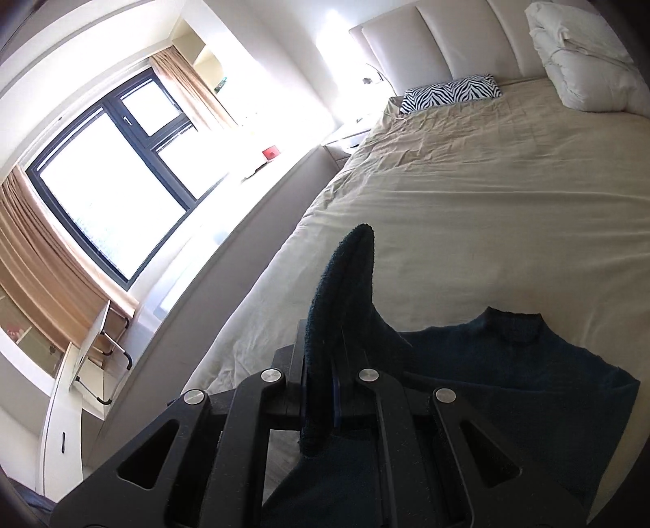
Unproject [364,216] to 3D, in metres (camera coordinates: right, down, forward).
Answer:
(0.128, -0.137, 0.718)

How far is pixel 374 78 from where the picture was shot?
5.022 ft

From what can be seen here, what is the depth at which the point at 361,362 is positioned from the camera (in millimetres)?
85

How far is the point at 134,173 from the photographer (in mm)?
1756

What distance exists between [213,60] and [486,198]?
2529mm

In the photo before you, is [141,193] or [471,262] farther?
[141,193]

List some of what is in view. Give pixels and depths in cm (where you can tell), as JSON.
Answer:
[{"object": "dark green sweater", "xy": [507, 378], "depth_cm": 25.5}, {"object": "beige bed", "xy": [466, 203], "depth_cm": 52.7}, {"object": "window", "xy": [105, 195]}]

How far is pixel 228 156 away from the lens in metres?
2.261

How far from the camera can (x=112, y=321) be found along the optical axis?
150.2 centimetres

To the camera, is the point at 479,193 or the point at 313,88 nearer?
the point at 479,193

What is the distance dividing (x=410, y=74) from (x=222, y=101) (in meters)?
1.778

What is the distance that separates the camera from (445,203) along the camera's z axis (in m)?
0.572

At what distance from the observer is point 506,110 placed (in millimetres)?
730

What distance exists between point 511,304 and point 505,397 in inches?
6.04

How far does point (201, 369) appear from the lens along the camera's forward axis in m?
0.635

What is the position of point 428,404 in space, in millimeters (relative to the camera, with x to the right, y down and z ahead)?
(32, 42, 62)

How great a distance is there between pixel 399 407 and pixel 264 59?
228.8 centimetres
